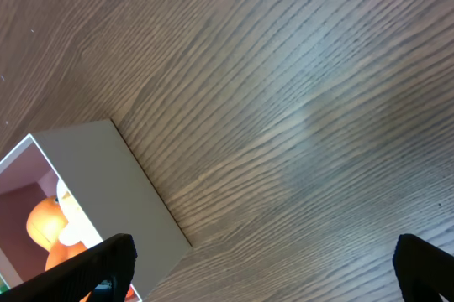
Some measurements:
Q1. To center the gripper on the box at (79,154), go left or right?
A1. left

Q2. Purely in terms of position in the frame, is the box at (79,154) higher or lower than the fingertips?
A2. higher

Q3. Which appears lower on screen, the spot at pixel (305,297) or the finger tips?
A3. the spot at pixel (305,297)

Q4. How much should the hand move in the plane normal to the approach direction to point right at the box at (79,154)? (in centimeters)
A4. 18.3 left / 4.6 down

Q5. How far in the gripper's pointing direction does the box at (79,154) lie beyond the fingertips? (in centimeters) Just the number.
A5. 17.2

